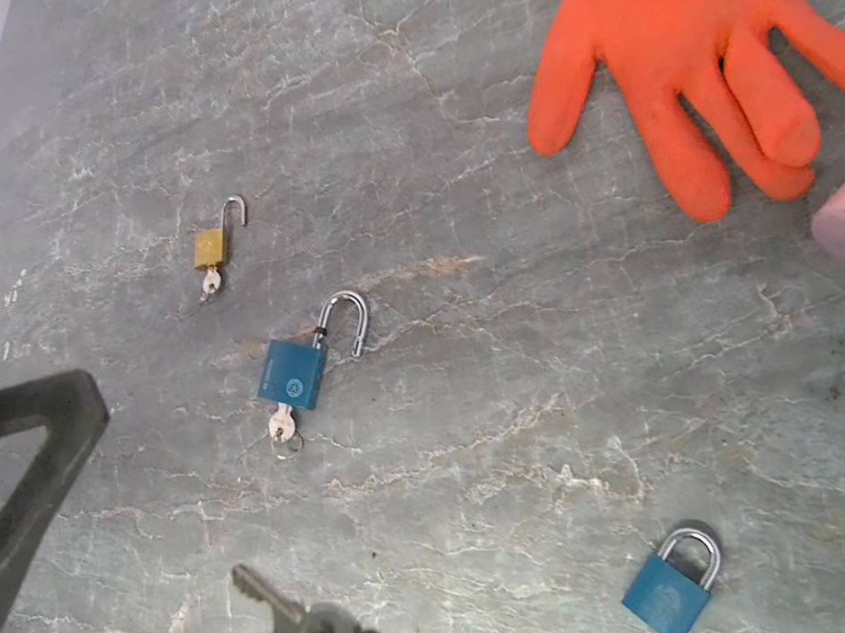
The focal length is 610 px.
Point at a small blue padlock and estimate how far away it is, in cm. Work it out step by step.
Location: (663, 598)
Edge pixels: (650, 625), (708, 532)
Size in pixels = √((708 - 650)² + (625 - 532)²) = 110 px
Physical size ≈ 4.4 cm
Distance = focal length · physical size / size in pixels = 610 · 4.4 / 110 = 24.4 cm
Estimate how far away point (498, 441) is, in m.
0.305
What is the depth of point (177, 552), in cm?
39.1
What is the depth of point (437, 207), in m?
0.354
